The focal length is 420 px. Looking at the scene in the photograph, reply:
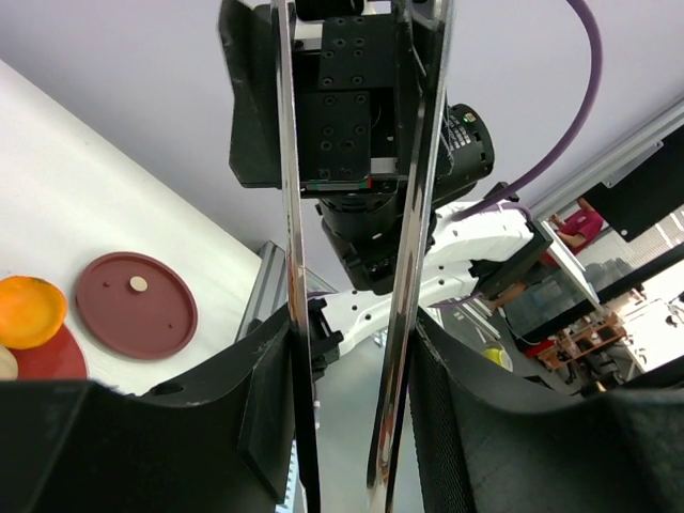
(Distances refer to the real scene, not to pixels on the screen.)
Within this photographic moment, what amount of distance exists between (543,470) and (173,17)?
0.706 meters

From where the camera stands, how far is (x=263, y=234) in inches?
31.37

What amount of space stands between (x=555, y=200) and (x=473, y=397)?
784 millimetres

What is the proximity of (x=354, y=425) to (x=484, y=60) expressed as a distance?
1.965 ft

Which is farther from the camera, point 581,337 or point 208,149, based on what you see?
point 581,337

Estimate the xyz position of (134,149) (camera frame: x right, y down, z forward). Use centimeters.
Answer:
(-35.5, -17.9, 68.8)

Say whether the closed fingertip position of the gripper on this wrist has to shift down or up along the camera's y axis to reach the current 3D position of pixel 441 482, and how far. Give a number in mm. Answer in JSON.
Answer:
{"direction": "down", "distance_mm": 25}

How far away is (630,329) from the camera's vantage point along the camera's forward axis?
13.661 feet

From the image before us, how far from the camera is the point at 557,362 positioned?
4.265 metres

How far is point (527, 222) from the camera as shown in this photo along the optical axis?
18.66 inches

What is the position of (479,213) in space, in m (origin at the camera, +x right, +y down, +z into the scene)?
(0.138, -0.046, 0.435)

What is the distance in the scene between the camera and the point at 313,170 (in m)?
0.182

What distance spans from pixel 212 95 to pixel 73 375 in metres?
0.452

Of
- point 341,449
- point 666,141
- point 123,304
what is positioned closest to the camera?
point 123,304

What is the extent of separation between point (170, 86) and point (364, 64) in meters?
0.580

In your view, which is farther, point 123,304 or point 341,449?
point 341,449

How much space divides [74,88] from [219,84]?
0.222m

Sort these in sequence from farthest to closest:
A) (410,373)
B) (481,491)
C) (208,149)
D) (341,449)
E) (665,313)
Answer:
(665,313)
(208,149)
(341,449)
(410,373)
(481,491)

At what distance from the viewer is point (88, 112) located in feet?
2.136

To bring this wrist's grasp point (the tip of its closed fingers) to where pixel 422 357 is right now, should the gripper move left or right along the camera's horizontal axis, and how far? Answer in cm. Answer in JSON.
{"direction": "right", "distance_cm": 1.8}

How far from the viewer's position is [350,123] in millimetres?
176

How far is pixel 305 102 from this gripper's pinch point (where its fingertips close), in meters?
0.092

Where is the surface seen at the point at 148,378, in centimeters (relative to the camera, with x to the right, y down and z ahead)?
(-21.9, 13.4, 45.5)

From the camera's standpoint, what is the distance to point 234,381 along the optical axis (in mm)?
79

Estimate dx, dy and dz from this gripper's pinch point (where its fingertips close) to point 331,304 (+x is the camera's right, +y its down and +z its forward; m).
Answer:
(-0.020, 0.037, 0.355)

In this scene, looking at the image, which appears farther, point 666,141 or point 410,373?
point 666,141

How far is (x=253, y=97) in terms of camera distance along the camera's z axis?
5.44 inches
